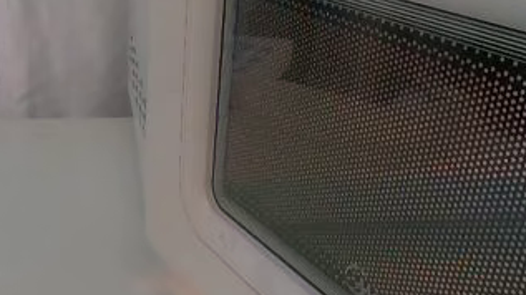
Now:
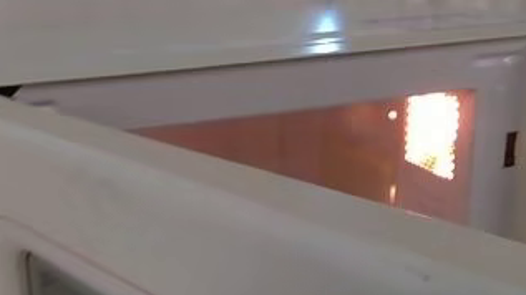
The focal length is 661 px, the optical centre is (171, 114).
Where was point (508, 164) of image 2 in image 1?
out of view
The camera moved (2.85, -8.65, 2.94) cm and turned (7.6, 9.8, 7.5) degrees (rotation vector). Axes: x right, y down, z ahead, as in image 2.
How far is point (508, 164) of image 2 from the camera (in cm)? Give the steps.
Same point in image 1: out of view, so can't triangulate
Depth ≈ 39.4 cm
